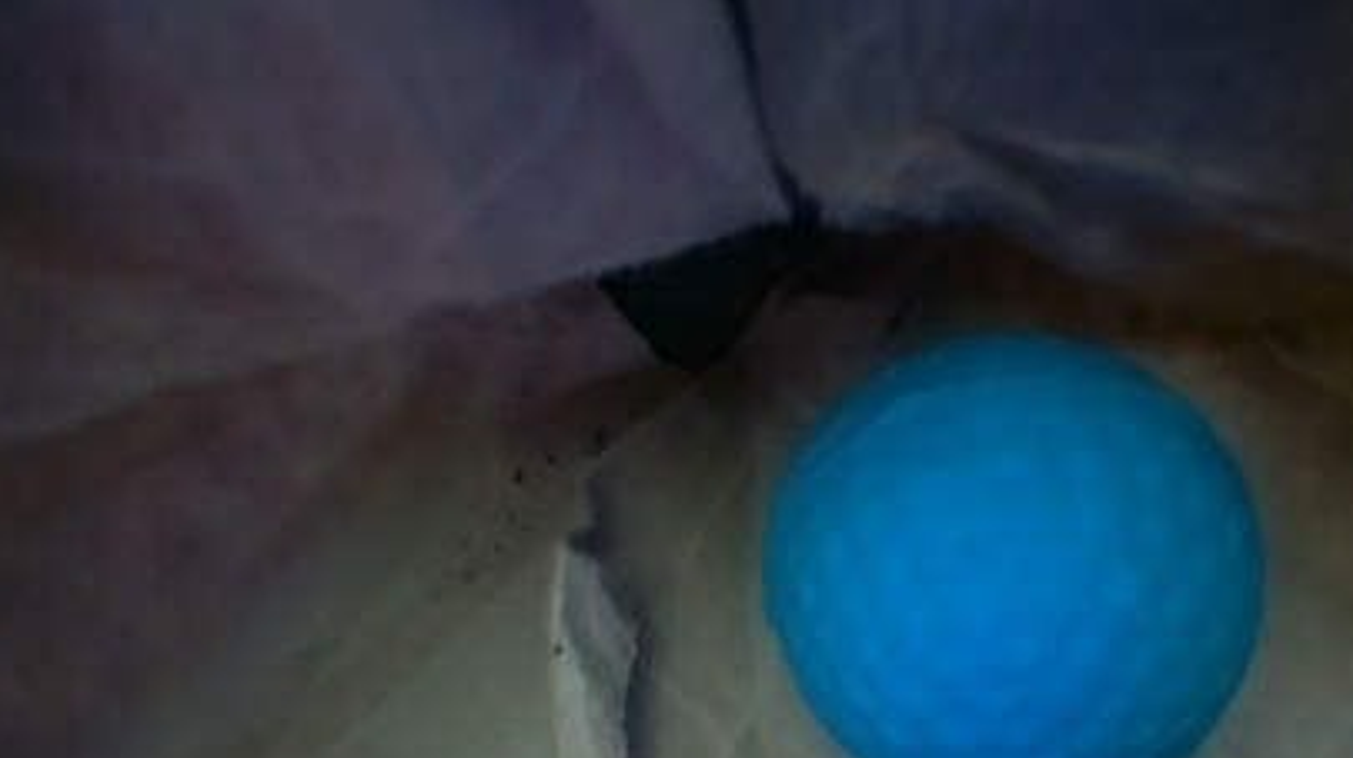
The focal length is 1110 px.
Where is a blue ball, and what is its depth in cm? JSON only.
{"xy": [1020, 572], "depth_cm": 7.8}
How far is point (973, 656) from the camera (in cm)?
8.0
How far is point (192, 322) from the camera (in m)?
0.07
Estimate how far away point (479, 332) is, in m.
0.12
